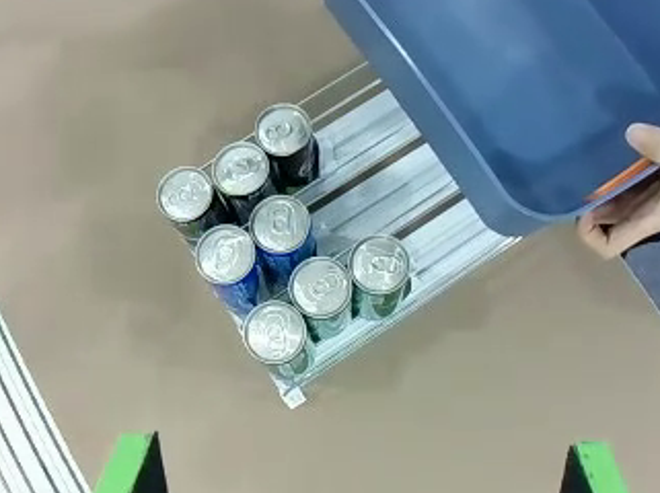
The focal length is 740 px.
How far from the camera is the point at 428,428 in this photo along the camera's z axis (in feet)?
2.325

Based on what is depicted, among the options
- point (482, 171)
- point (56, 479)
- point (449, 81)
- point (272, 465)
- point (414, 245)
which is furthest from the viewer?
point (56, 479)

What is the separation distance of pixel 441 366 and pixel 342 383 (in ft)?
0.325

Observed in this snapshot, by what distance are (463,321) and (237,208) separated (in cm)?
25.2

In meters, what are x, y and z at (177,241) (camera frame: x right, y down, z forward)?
(-0.160, -0.005, 0.771)

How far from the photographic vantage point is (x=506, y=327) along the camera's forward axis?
0.732 meters

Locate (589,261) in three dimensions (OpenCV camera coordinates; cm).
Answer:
(27.2, 1.6, 74.7)

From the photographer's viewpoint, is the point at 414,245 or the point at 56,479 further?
the point at 56,479

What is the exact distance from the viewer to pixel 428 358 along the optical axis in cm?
72.7

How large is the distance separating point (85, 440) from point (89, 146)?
32.4cm

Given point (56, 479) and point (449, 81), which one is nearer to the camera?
point (449, 81)

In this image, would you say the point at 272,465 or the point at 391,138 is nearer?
the point at 272,465

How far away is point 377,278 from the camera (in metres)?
0.608

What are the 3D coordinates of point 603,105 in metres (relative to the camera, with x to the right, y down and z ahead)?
(0.210, -0.109, 0.537)

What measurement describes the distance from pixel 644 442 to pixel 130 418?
525 millimetres

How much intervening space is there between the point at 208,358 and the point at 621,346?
424mm

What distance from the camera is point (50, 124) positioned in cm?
81.5

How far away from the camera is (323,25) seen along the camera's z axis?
83.4 cm

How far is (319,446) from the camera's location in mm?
709

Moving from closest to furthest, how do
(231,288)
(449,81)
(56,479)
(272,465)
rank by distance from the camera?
(449,81) < (231,288) < (272,465) < (56,479)

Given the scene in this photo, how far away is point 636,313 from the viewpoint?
73.2 centimetres

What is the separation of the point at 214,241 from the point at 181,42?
32.8 centimetres

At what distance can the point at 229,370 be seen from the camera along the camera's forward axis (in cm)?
73.3
